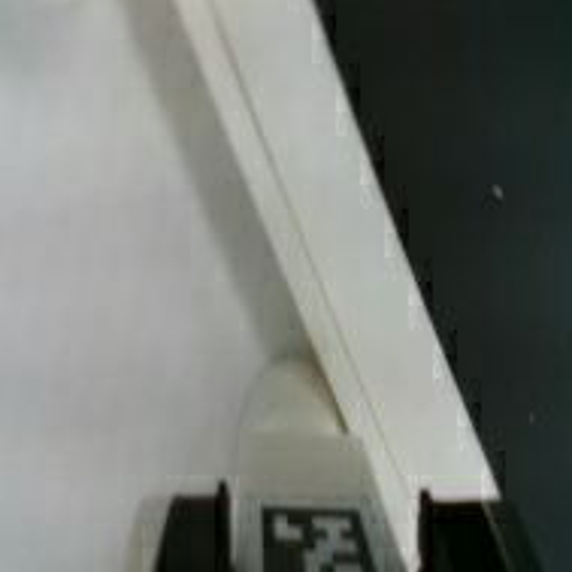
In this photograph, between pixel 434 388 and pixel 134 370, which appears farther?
pixel 134 370

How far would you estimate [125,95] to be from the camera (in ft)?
0.465

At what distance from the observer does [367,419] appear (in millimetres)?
127

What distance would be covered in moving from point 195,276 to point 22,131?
0.181 ft

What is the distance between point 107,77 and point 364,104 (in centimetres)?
7.7

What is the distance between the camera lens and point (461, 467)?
129mm

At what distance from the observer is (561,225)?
0.503 ft

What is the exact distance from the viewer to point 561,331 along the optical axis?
0.157m

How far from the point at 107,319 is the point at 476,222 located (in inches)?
4.61

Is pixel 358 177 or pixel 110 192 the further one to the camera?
pixel 110 192

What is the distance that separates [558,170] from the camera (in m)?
0.152

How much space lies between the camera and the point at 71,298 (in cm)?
14.7

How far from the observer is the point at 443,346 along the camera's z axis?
0.156 meters

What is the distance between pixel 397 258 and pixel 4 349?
4.65 inches

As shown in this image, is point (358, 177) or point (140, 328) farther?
point (140, 328)

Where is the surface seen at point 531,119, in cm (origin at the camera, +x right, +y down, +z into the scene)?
(7.7, -3.0, 15.0)

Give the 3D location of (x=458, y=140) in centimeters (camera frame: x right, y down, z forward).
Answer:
(5.4, -2.6, 15.0)

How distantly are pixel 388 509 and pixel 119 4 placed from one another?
0.111 metres

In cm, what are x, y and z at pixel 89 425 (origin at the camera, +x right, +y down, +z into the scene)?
(-6.1, 2.4, 15.1)

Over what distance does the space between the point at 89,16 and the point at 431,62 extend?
0.102 meters

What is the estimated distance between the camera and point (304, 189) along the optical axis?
120mm
